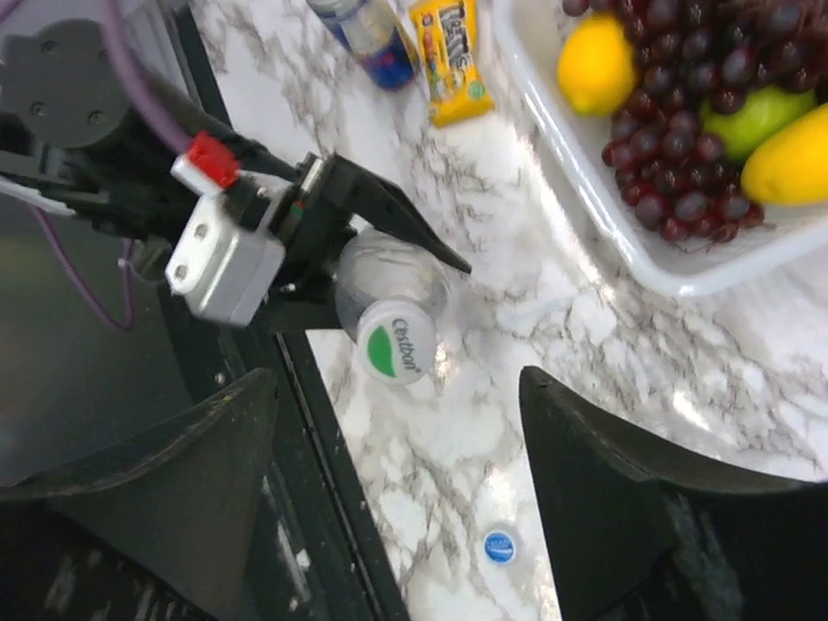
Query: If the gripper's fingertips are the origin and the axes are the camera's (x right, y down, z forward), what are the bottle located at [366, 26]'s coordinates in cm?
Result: (-3.5, -25.2, 25.9)
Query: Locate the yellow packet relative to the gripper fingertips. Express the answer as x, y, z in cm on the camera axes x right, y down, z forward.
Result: (3.1, -29.0, 32.0)
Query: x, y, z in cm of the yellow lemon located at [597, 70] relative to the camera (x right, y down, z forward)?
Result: (13.2, -17.9, 37.2)
